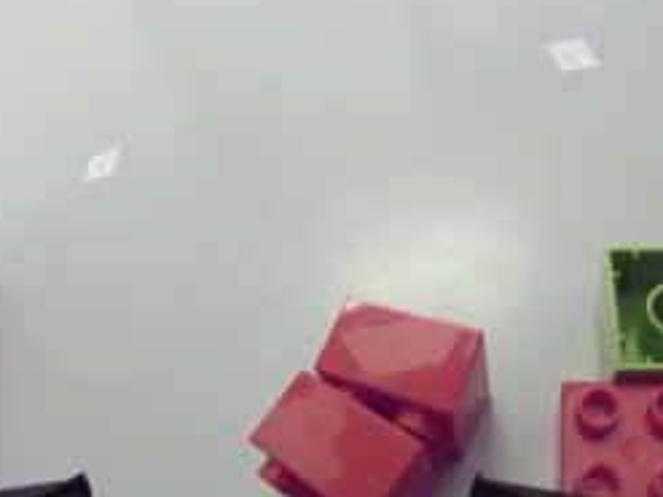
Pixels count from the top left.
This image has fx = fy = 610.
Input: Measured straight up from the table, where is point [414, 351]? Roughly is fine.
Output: 3 centimetres
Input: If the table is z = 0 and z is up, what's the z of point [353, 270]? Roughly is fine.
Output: 0 centimetres
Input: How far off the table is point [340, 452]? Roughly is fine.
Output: 3 centimetres
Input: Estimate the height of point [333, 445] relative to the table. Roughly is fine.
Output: 3 centimetres
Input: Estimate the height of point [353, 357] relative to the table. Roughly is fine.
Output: 3 centimetres
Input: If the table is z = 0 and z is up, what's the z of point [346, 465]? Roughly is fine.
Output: 3 centimetres
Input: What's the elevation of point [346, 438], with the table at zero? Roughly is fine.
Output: 3 centimetres
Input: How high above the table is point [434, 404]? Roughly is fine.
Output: 3 centimetres
